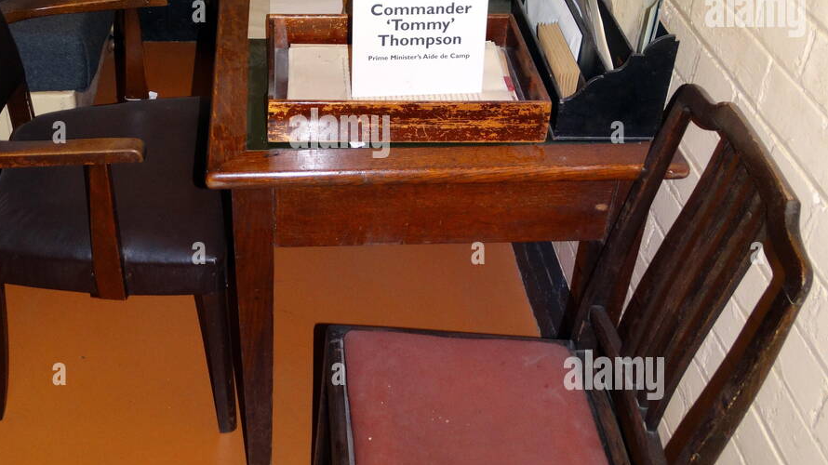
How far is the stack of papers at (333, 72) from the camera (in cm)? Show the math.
Edges: (287, 72), (509, 71)
Real size ~ 36.6 cm
Apparent size = sqrt((509 - 287)**2 + (72 - 71)**2) = 222 px
Focal length ~ 940 px
Depth = focal length * real size / apparent size = 940 * 36.6 / 222 = 155.0 cm
